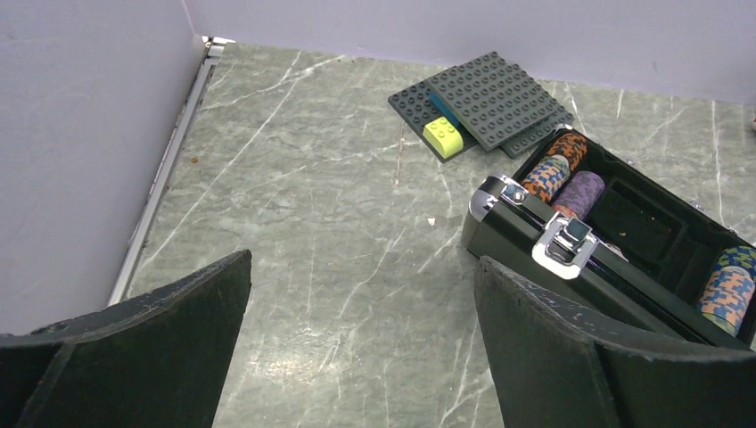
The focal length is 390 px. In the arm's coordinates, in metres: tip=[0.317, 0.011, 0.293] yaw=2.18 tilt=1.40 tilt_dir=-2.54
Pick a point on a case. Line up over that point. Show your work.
Case: at (641, 285)
Where the gripper would land: (348, 367)
Offset right in the image: about 0.155 m
Offset up in the image: about 0.014 m
Image right, in the arm's axes = (cos(yaw), sin(yaw)) = (cos(2.18), sin(2.18)) = (-0.572, 0.820)
Image up, in the arm's axes = (-sin(yaw), cos(yaw)) = (-0.820, -0.572)
Move = offset right * image right + offset up * image up = 0.155 * (-0.572, 0.820) + 0.014 * (-0.820, -0.572) = (-0.100, 0.119) m
New position = tip + move = (0.317, 0.011) + (-0.100, 0.119) = (0.217, 0.130) m
Distance to move = sqrt((-0.100)^2 + 0.119^2) = 0.155 m
Already lined up (within 0.02 m)? 0.155 >= 0.02, so no
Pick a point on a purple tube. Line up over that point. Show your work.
Purple tube: at (584, 189)
Where the gripper would land: (348, 367)
Offset right in the image: about 0.269 m
Offset up in the image: about 0.197 m
Image right, in the arm's axes = (cos(yaw), sin(yaw)) = (cos(2.18), sin(2.18)) = (-0.572, 0.820)
Image up, in the arm's axes = (-sin(yaw), cos(yaw)) = (-0.820, -0.572)
Move = offset right * image right + offset up * image up = 0.269 * (-0.572, 0.820) + 0.197 * (-0.820, -0.572) = (-0.315, 0.108) m
New position = tip + move = (0.317, 0.011) + (-0.315, 0.108) = (0.002, 0.119) m
Distance to move = sqrt((-0.315)^2 + 0.108^2) = 0.333 m
Already lined up (within 0.02 m)? 0.333 >= 0.02, so no
